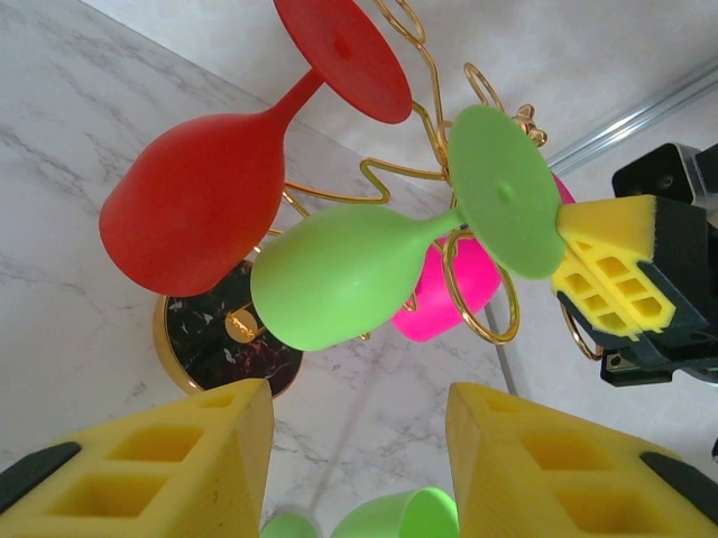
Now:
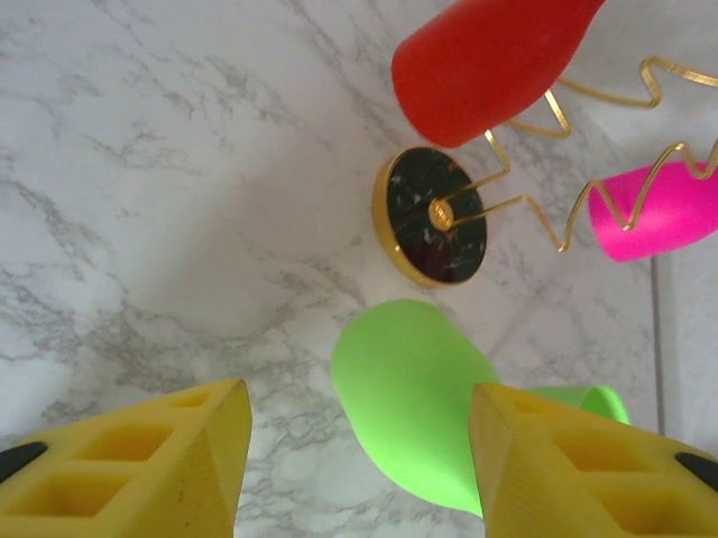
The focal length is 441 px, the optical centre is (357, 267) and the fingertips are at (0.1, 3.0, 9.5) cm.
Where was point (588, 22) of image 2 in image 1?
[281, 149]
